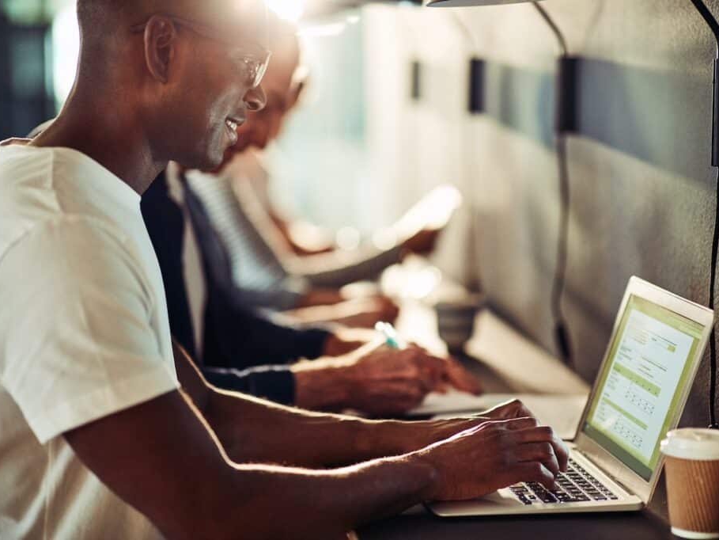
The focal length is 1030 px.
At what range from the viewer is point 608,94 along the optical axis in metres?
1.78

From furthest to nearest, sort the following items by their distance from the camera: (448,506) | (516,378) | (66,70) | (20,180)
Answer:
1. (66,70)
2. (516,378)
3. (448,506)
4. (20,180)

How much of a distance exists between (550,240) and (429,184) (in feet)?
4.92

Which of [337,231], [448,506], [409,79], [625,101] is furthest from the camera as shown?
[337,231]

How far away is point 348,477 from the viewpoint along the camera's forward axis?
42.1 inches

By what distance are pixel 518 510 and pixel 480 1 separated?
0.67 m

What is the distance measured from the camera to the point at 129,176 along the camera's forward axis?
42.1 inches

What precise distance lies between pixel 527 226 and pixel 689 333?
1236 mm

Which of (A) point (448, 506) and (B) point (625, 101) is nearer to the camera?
(A) point (448, 506)

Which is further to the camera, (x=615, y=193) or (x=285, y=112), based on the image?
(x=285, y=112)

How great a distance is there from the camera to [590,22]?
1.85 meters

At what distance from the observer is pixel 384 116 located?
4.59m

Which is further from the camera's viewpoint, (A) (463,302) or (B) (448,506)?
(A) (463,302)

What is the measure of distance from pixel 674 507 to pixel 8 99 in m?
8.04

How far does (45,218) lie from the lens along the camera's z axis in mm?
929

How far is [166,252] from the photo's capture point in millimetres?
1824

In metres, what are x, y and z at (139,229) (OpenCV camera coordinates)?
(-0.22, -0.04, 1.03)

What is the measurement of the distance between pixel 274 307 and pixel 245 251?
0.67 feet

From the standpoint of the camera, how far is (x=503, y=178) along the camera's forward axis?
2.63 metres

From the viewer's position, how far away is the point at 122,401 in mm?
884

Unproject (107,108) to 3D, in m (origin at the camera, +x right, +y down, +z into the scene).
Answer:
(-0.25, -0.16, 1.04)

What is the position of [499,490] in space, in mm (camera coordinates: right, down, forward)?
(165, 260, 1215)

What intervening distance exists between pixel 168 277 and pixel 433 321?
3.16 ft
